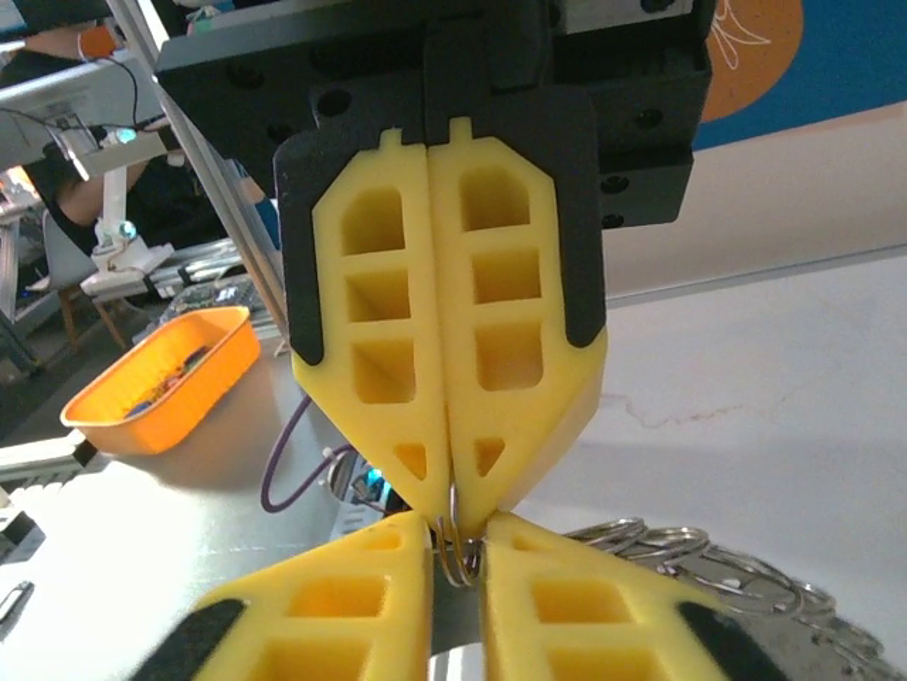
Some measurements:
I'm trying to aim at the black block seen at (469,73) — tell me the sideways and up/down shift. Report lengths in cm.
Right by 0.1 cm; up by 7.1 cm.
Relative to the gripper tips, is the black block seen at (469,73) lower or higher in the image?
Higher.
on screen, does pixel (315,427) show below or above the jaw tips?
Above.
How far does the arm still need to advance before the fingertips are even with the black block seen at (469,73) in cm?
2.7 cm.
